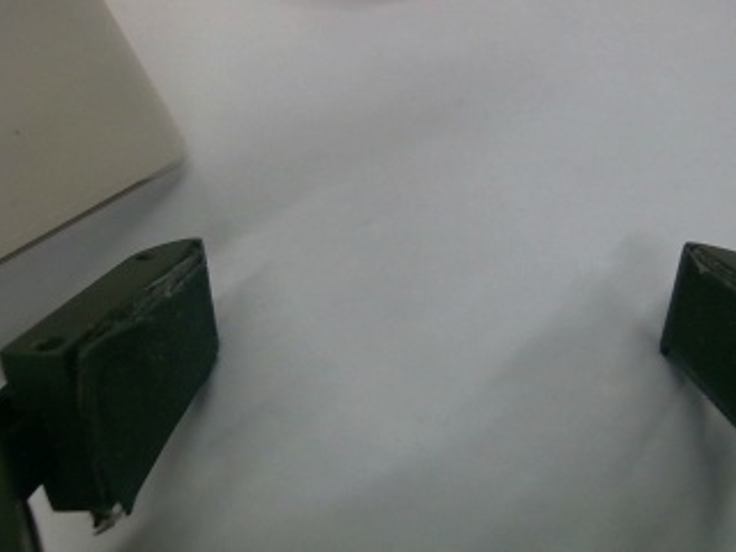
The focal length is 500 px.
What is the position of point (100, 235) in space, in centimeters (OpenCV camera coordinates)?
(-5.6, -0.8, 10.9)

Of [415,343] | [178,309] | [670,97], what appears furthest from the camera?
[670,97]

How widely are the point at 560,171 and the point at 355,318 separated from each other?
5.9cm

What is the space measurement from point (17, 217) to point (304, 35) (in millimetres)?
80

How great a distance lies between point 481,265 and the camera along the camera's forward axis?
0.104m

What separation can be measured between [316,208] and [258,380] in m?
0.039

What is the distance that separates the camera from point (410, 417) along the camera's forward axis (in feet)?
0.301

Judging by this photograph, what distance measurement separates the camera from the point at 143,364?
6.9cm

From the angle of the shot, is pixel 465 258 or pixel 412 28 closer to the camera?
pixel 465 258

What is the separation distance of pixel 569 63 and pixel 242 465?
4.84 inches

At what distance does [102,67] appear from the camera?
0.423 ft

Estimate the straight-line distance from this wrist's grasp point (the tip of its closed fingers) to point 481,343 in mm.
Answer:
17

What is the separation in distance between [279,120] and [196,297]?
0.057m

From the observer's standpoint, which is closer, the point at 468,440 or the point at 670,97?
the point at 468,440

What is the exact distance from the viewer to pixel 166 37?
0.439 ft

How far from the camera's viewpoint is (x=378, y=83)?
12.6 cm

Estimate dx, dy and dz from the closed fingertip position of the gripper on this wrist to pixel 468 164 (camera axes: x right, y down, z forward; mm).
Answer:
(5, -34, 2)

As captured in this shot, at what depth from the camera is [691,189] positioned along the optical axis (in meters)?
0.111

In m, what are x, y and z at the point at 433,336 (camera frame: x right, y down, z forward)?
(0.013, 0.012, 0.098)

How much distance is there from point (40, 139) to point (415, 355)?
9.9 cm

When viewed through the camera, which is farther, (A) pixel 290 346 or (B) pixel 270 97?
(B) pixel 270 97

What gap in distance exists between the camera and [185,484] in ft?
0.291

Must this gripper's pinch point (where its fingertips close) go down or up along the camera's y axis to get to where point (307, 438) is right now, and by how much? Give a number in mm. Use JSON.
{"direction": "down", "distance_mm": 22}

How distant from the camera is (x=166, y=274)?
0.075 metres

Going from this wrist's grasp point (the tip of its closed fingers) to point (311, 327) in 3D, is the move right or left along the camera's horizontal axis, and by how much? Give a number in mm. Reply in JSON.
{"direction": "left", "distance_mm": 30}

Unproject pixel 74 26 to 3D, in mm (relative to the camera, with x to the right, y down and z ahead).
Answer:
(-76, -65, 135)

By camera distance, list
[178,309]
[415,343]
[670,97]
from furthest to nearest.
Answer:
[670,97] > [415,343] > [178,309]
